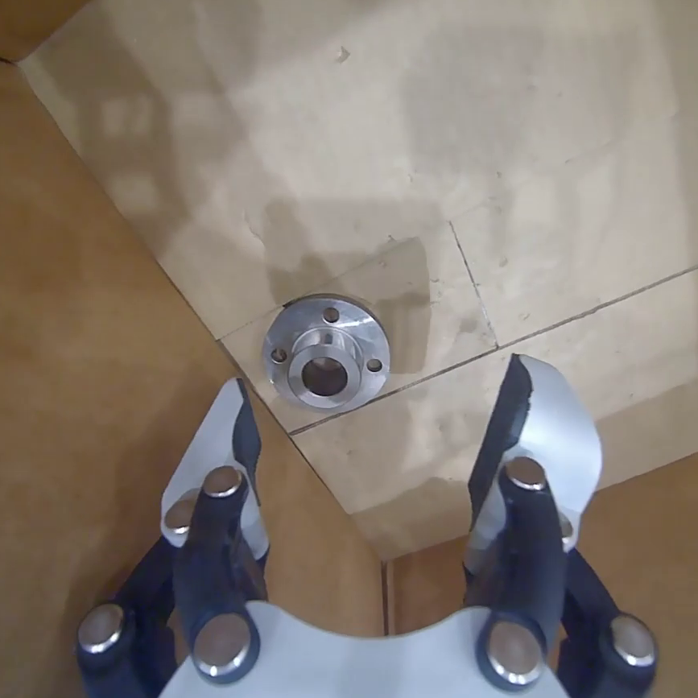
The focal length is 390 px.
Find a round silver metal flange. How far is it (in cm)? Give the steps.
Pixel: (325, 353)
Edges: (265, 334), (389, 371)
Apparent span = √((389 − 265)² + (371 − 334)²) = 129 px
Real span ≈ 5.5 cm
Distance from the camera = focal length × real span / apparent span = 390 × 5.5 / 129 = 16.6 cm
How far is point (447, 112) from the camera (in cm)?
12.9
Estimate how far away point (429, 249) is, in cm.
15.3
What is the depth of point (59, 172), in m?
0.122
